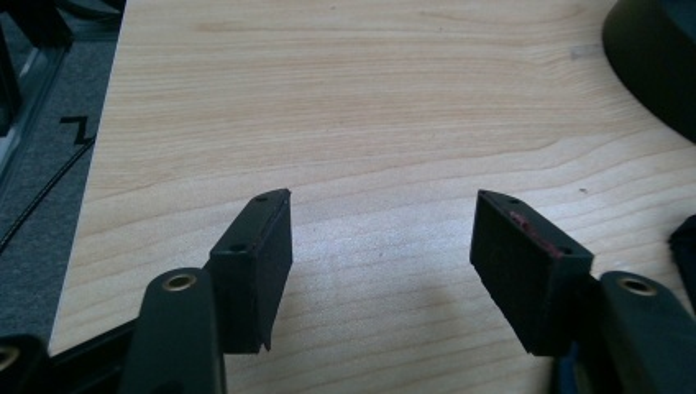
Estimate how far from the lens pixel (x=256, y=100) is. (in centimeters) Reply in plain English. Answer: In camera coordinates, pixel (x=256, y=100) has a depth of 15.4 centimeters.
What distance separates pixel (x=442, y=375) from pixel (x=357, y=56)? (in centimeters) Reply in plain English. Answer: The distance from pixel (x=442, y=375) to pixel (x=357, y=56) is 14.1 centimeters.
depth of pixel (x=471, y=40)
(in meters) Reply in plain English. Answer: The camera sees pixel (x=471, y=40) at a depth of 0.185 meters.
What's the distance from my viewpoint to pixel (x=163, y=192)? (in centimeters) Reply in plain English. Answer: From the lens, pixel (x=163, y=192) is about 12.9 centimeters away.
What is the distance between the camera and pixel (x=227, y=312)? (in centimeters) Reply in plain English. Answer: The camera sees pixel (x=227, y=312) at a depth of 7.0 centimeters.
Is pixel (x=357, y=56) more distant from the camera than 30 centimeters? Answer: No.
